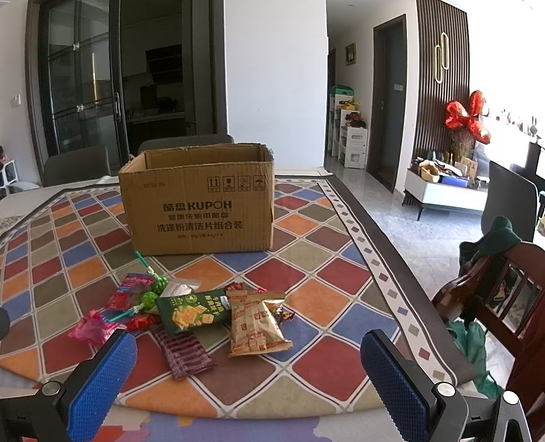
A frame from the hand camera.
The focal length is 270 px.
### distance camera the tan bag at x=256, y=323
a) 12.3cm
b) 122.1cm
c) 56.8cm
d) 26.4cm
d) 26.4cm

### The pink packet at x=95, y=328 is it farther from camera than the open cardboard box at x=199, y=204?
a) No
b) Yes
a) No

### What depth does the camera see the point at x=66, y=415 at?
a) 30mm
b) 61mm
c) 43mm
c) 43mm

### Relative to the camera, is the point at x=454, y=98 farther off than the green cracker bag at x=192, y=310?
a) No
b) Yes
b) Yes

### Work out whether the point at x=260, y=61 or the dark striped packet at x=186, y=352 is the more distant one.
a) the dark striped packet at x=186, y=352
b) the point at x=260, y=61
b) the point at x=260, y=61

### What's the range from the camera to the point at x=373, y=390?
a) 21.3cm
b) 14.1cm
a) 21.3cm

